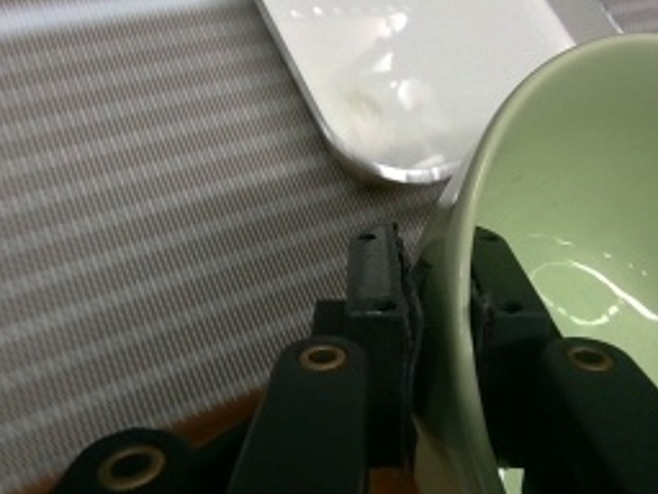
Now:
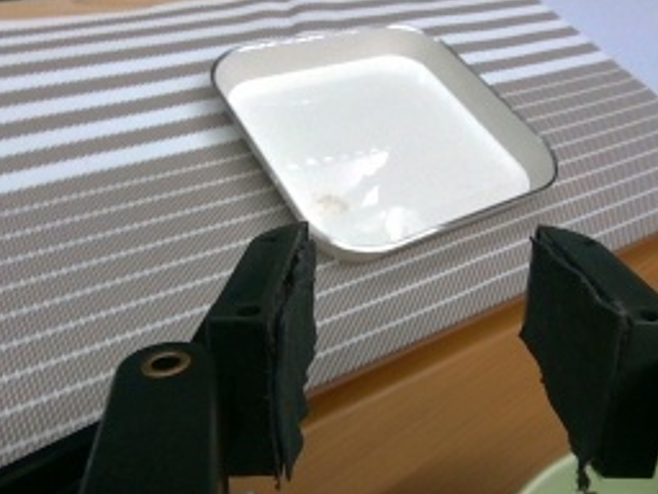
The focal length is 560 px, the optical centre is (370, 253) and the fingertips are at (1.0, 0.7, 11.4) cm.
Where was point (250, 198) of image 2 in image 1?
[258, 82]
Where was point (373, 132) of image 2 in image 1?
out of view
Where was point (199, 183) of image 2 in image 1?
[197, 56]
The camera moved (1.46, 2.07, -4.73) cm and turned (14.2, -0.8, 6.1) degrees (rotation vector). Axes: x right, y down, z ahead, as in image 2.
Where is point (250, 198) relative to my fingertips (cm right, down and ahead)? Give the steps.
Same point in image 1: (258, 82)
Lens distortion: small
Without the rotation = (258, 82) rotated by (-14.2, 0.8, -6.1) degrees = (261, 238)
Shift in y = 238 - 198 = 40 px
Pixels from centre = 238 - 253 = -15 px
Depth = (focal length * move down - pixels from centre * move ahead) / shift = (560 * 2.07 - (-15) * (-4.73)) / 40 = (1159.2 - 70.95) / 40 = 1088.25 / 40 = 27.2 cm
Right of the camera = (x - centre x) * depth / focal length = (250 - 370) * 27.2 / 560 = -5.8 cm
Down from the camera = (y - centre y) * depth / focal length = (198 - 253) * 27.2 / 560 = -2.7 cm
Offset = (right, down, depth) - fingertips = (-5.8, -2.7, 27.2) - (1.0, 0.7, 11.4) = (-6.8, -3.4, 15.8) cm
If I closed now, would that point be between the fingertips? no
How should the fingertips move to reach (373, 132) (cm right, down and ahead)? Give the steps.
Same point in image 1: out of view, so can't triangulate
Estimated depth ~ 30.8 cm
Right of the camera = (x - centre x) * depth / focal length = (373 - 370) * 30.8 / 560 = 0.2 cm
Down from the camera = (y - centre y) * depth / focal length = (132 - 253) * 30.8 / 560 = -6.7 cm
Offset = (right, down, depth) - fingertips = (0.2, -6.7, 30.8) - (1.0, 0.7, 11.4) = (-0.8, -7.4, 19.4) cm
If I closed now, would that point be between the fingertips? no
